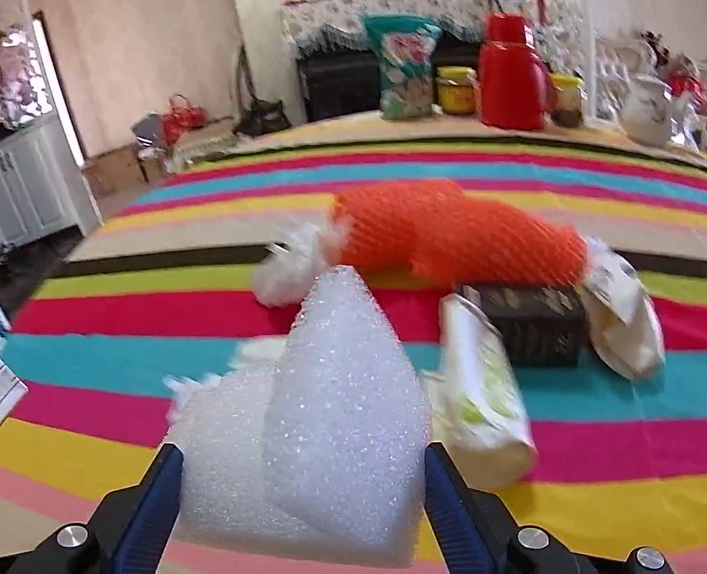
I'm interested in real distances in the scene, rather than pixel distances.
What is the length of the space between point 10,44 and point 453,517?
148.37 inches

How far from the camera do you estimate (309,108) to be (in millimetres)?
2264

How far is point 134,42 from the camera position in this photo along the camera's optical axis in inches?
124.65

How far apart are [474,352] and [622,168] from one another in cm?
56.5

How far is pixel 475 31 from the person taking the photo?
2224mm

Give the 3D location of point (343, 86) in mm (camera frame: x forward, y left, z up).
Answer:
(2186, 30, 1106)

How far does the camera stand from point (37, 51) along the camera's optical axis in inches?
86.92

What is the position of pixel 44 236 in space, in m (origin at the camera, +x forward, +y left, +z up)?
(2.687, 2.346, 0.477)

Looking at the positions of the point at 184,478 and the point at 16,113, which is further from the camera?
the point at 16,113

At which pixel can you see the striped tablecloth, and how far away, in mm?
(646,464), 182 mm

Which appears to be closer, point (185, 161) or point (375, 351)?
point (375, 351)

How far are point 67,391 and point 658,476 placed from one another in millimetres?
407

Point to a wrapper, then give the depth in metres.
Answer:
[625, 318], 0.221 metres

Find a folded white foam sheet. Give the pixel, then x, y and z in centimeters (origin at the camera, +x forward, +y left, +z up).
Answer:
(319,423), at (10.4, 0.8, -3.4)

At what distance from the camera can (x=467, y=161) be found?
0.599 meters

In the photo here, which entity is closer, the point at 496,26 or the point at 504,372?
the point at 504,372

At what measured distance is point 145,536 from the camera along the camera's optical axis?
7.1 centimetres

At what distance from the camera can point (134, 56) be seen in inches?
127.32

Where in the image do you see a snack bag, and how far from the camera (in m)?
[402, 67], 0.794 m

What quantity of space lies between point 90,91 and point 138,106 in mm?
544

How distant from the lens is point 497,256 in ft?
0.879

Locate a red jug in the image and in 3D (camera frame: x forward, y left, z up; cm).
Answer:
(510,74), at (70.3, -30.3, 40.5)

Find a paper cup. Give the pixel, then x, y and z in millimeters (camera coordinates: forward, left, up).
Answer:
(483,416), at (175, -58, -54)
